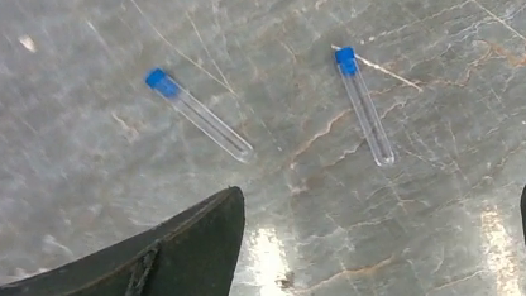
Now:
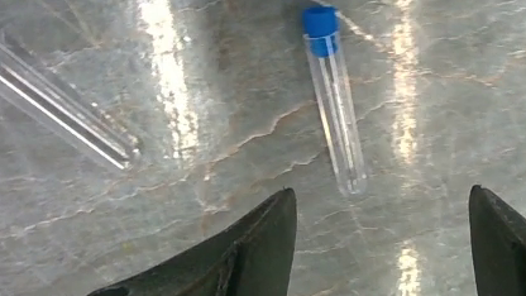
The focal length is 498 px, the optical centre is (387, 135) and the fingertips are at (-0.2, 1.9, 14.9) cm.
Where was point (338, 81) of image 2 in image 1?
[363, 93]
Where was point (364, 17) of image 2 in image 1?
[371, 55]
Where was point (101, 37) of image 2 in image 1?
[234, 86]
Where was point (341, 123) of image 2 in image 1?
[370, 120]
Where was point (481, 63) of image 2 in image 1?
[451, 72]
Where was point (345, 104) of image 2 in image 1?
[370, 108]
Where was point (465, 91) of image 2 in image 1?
[447, 91]
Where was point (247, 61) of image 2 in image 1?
[309, 89]
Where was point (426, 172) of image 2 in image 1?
[438, 152]
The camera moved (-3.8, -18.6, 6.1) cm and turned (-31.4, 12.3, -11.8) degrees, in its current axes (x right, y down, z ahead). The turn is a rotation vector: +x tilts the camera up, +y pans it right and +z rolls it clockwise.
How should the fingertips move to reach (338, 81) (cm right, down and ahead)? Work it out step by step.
In image 1: (363, 93)
Lens distortion: small
Without the rotation = (363, 93) rotated by (31.4, -12.3, 11.8) degrees = (277, -256)
Disparity in y = -256 - 81 = -337 px
Pixels from centre = -256 - 135 = -391 px
Depth = (focal length * move down - pixels from centre * move ahead) / disparity = (498 * (-18.6) - (-391) * 6.1) / (-337) = (-9262.8 - (-2385.1)) / (-337) = -6877.7 / (-337) = 20.4 cm
Right of the camera = (x - centre x) * depth / focal length = (338 - 387) * 20.4 / 498 = -2.0 cm
Down from the camera = (y - centre y) * depth / focal length = (81 - 135) * 20.4 / 498 = -2.2 cm
Offset = (right, down, depth) - fingertips = (-2.0, -2.2, 20.4) - (-0.2, 1.9, 14.9) = (-1.8, -4.1, 5.5) cm
Would the fingertips close on that exact spot? no
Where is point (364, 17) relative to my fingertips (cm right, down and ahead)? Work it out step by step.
In image 1: (371, 55)
Lens distortion: small
Without the rotation = (371, 55) rotated by (31.4, -12.3, 11.8) degrees = (295, -315)
Disparity in y = -315 - 17 = -332 px
Pixels from centre = -315 - 135 = -450 px
Depth = (focal length * move down - pixels from centre * move ahead) / disparity = (498 * (-18.6) - (-450) * 6.1) / (-332) = (-9262.8 - (-2745)) / (-332) = -6517.8 / (-332) = 19.6 cm
Right of the camera = (x - centre x) * depth / focal length = (364 - 387) * 19.6 / 498 = -0.9 cm
Down from the camera = (y - centre y) * depth / focal length = (17 - 135) * 19.6 / 498 = -4.6 cm
Offset = (right, down, depth) - fingertips = (-0.9, -4.6, 19.6) - (-0.2, 1.9, 14.9) = (-0.7, -6.5, 4.7) cm
Would the fingertips close on that exact spot? no
